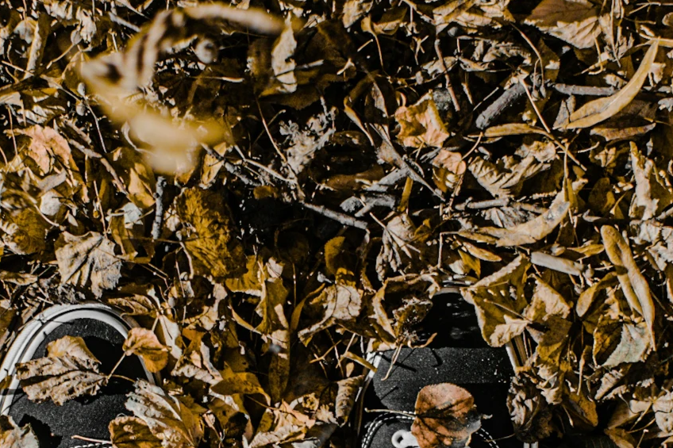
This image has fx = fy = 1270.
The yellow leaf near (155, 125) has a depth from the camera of 26 inches.
